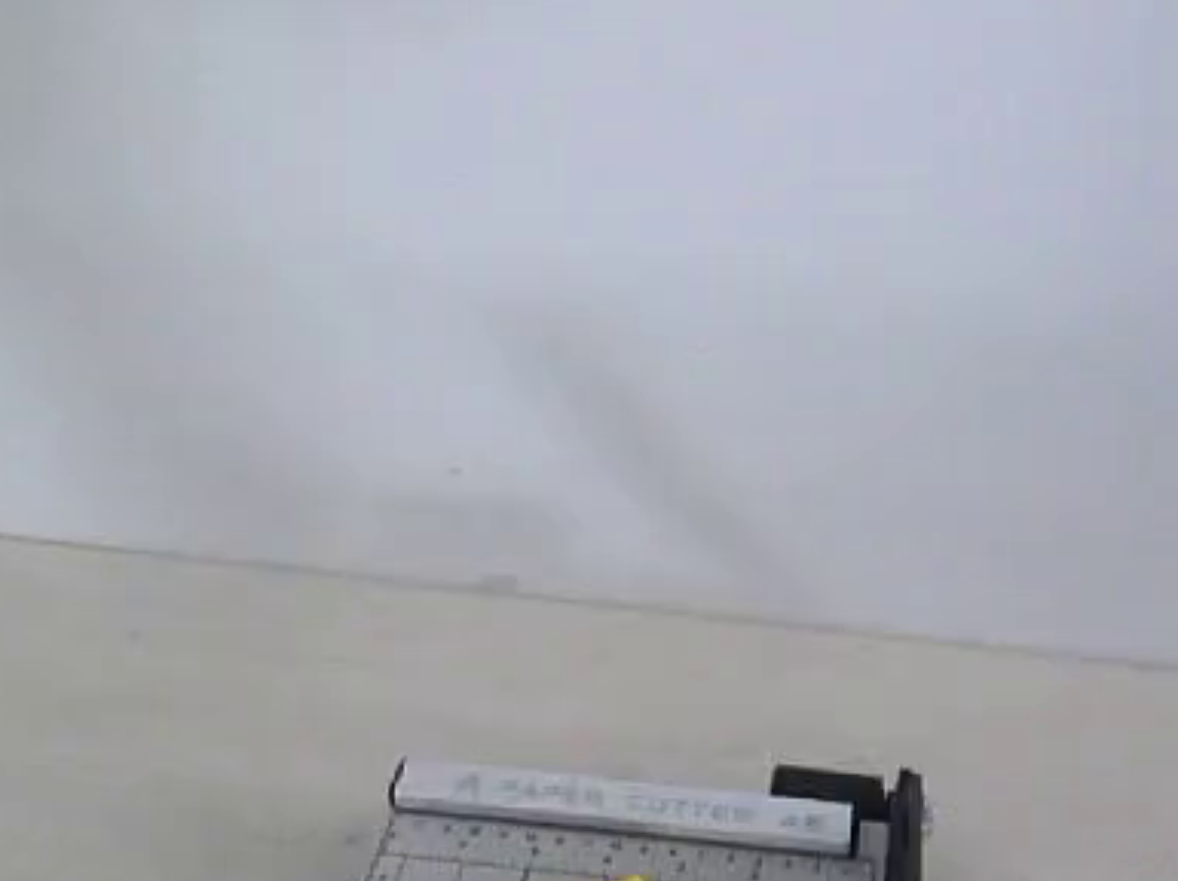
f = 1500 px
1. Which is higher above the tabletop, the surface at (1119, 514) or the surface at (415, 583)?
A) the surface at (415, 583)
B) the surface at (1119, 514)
B) the surface at (1119, 514)
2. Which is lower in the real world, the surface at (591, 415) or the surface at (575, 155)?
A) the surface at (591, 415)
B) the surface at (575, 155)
A) the surface at (591, 415)
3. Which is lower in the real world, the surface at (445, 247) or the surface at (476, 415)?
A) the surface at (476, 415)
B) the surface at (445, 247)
A) the surface at (476, 415)
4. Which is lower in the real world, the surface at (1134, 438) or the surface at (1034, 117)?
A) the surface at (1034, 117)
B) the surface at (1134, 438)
B) the surface at (1134, 438)
